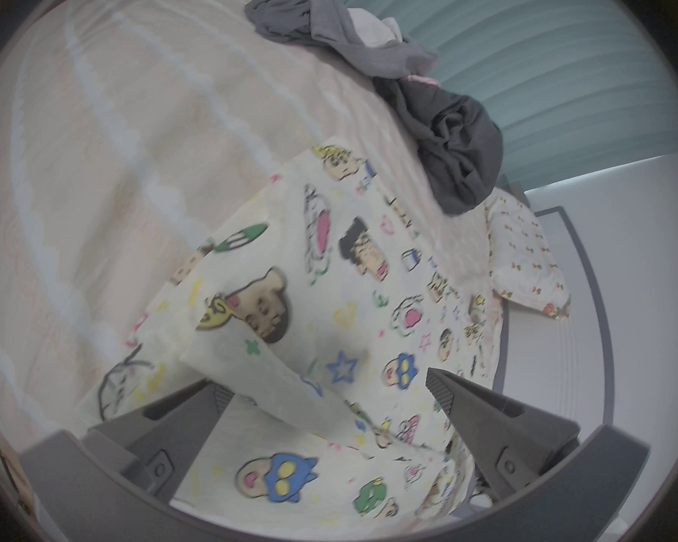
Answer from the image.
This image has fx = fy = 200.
### Tell me the distance from the viewpoint to point column 163, row 317.
Roughly 2.9 inches

### From the camera, how far is point column 174, row 253?
Roughly 3.4 inches

### Find the depth of point column 374, row 391.
Roughly 6.3 inches

### Give the depth of point column 462, row 127 relative to the camera.
Roughly 10.0 inches

### Which of point column 256, row 187 and point column 417, row 264 is the camera farther from?
Point column 417, row 264

